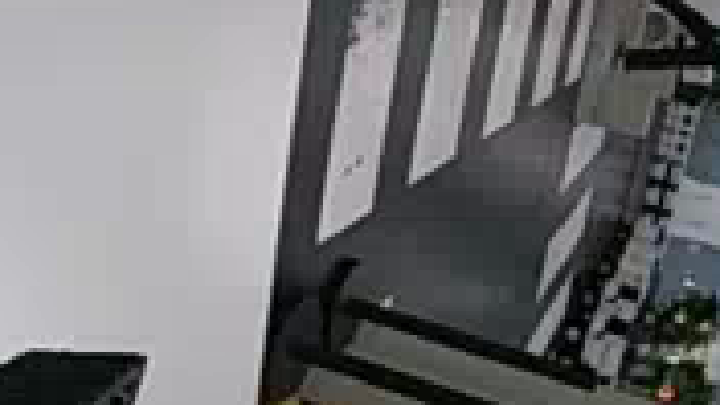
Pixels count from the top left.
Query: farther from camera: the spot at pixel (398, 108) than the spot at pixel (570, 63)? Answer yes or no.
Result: no
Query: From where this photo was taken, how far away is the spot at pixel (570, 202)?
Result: It's about 766 cm away.
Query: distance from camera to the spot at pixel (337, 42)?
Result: Approximately 249 cm.
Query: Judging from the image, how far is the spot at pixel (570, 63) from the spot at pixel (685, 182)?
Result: The distance is about 911 cm.
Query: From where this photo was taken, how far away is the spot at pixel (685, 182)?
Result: 1410 cm from the camera.
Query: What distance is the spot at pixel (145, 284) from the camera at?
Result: It's about 57 cm away.
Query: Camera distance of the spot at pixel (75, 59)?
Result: Maybe 46 cm.
